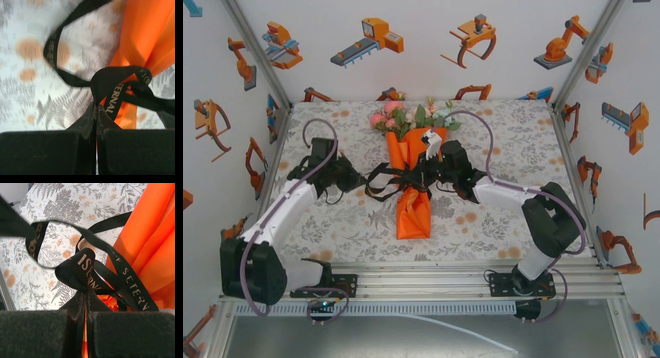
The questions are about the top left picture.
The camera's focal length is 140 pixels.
nearer to lens (point x=44, y=17 / point x=63, y=106): point x=44, y=17
distance the long black lettered fabric ribbon at x=116, y=98 to the bright orange paper cone at x=155, y=32: 4.7 in
the long black lettered fabric ribbon at x=116, y=98 distance from viewpoint: 8.8 in
camera-to-bright orange paper cone at x=155, y=32 distance: 8.5 in
distance to point x=127, y=81 minus distance to point x=9, y=60: 1.8 in
point x=73, y=73 depth: 10.5 in
point x=45, y=18 vs point x=167, y=135 farther: point x=45, y=18
